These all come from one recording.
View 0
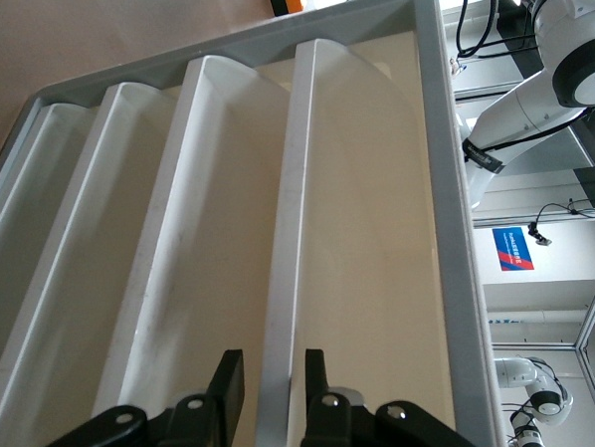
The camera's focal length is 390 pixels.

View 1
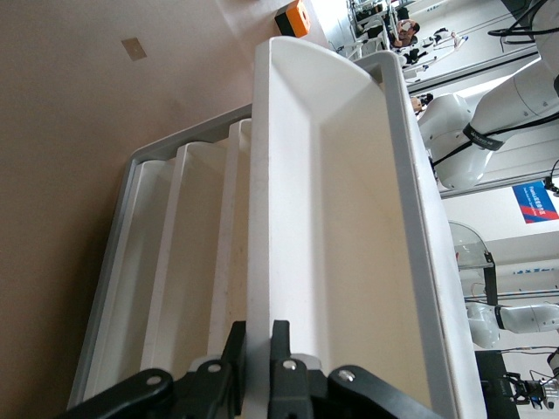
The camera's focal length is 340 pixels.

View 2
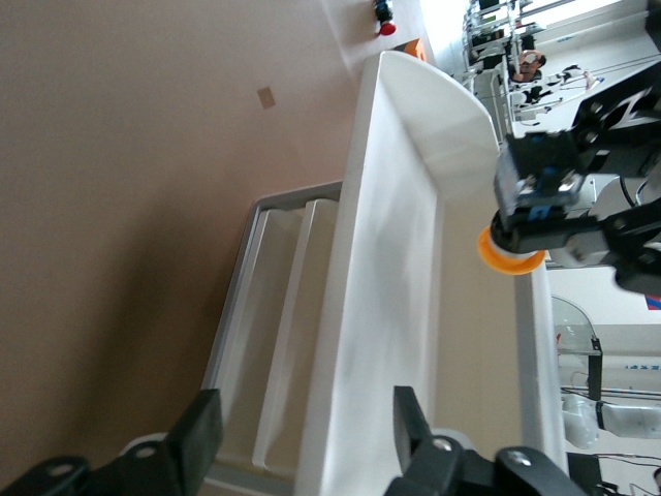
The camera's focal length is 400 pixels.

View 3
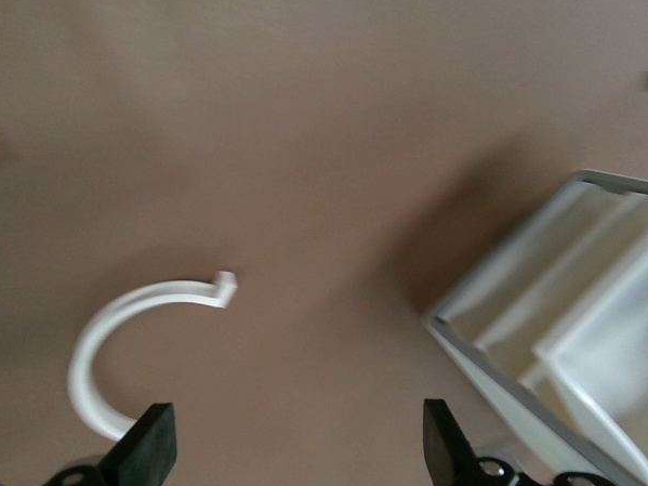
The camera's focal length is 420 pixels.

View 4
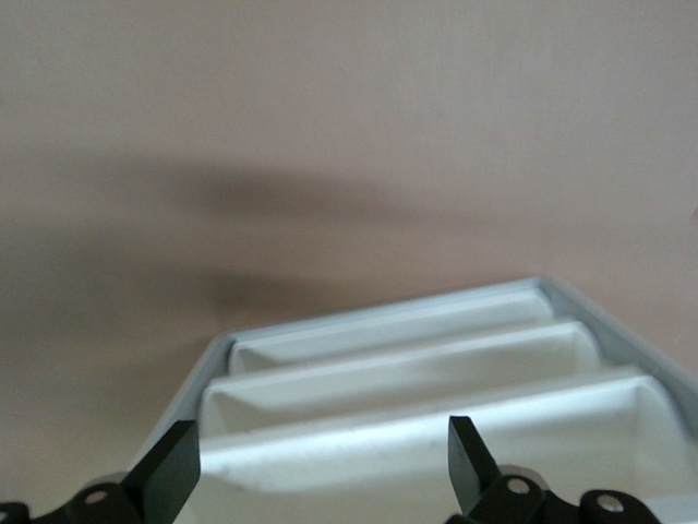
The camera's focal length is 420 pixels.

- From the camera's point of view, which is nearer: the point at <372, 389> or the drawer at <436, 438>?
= drawer at <436, 438>
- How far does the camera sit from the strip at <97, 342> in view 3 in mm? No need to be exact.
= 350
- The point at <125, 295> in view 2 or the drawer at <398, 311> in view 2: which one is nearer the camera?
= drawer at <398, 311> in view 2
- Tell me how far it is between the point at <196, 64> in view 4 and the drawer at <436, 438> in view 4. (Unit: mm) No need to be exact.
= 285
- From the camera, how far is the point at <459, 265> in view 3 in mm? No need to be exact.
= 504
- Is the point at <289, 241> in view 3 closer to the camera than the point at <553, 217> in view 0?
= yes
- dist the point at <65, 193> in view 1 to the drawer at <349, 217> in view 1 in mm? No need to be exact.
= 251
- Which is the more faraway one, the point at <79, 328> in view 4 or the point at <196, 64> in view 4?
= point at <79, 328> in view 4
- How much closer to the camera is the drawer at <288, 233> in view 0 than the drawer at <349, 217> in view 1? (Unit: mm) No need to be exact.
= 105
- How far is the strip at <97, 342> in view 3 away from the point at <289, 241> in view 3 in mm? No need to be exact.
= 186
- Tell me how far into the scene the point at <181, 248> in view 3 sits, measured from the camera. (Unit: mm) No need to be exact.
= 364
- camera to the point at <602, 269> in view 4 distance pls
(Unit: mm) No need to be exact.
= 344
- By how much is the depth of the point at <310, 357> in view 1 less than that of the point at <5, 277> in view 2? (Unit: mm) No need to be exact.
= 117
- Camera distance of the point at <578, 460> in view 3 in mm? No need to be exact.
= 333
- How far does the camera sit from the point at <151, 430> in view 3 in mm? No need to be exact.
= 130
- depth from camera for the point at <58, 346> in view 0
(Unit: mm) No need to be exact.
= 195
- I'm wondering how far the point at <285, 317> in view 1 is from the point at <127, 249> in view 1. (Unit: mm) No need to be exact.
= 201
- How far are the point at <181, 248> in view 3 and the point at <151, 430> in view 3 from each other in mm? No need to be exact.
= 250
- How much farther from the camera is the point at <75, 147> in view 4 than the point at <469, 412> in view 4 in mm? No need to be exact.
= 101
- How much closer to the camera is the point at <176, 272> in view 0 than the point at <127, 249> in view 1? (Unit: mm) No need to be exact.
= 123
